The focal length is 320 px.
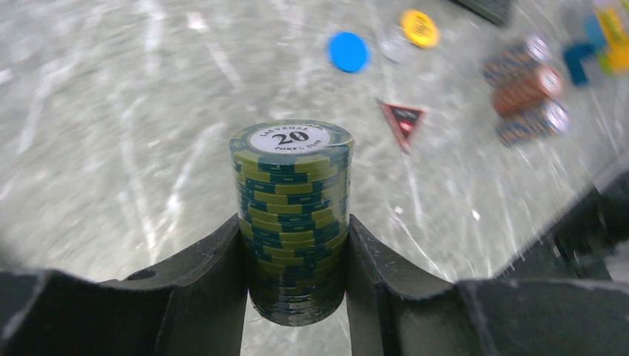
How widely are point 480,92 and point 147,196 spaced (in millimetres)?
419

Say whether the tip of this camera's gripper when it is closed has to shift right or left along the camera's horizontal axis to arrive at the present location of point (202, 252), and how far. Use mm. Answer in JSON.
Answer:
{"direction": "left", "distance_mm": 27}

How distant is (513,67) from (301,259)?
16.57 inches

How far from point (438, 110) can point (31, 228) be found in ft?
1.429

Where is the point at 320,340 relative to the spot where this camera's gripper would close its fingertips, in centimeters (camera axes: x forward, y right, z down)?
(16.5, 1.2, 14.0)

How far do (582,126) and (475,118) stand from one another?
7.67 inches

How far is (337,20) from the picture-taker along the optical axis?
1.254ft

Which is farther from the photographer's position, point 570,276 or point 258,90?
point 570,276

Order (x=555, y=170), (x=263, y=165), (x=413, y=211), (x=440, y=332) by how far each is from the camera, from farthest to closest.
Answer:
(x=555, y=170) > (x=413, y=211) > (x=263, y=165) > (x=440, y=332)

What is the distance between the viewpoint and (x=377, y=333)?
0.070 meters

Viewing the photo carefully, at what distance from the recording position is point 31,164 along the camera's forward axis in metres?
0.273

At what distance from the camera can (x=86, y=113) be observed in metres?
0.291

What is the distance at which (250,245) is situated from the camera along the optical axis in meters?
0.107

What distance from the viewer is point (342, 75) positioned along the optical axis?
1.218 feet

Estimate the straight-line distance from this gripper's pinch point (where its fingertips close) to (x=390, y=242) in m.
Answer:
0.228

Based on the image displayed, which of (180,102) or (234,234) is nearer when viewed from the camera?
(234,234)

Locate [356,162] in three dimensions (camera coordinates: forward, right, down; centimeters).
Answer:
(35.7, 4.8, -2.0)

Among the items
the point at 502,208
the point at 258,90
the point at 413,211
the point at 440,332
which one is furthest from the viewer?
the point at 502,208

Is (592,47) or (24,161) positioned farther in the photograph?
(592,47)

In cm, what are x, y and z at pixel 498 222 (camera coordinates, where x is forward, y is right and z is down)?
(39.7, 23.0, 5.3)

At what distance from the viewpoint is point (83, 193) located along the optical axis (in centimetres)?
28.0

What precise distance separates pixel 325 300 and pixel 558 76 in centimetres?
42.2

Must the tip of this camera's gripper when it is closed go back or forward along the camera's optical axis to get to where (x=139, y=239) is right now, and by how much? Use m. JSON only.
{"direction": "forward", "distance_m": 0.137}

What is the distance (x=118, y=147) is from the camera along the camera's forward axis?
293 millimetres

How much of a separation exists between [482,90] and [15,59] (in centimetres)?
51.2

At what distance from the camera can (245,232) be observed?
108mm

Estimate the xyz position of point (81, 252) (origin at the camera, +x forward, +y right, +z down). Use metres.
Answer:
(0.272, -0.199, 0.062)
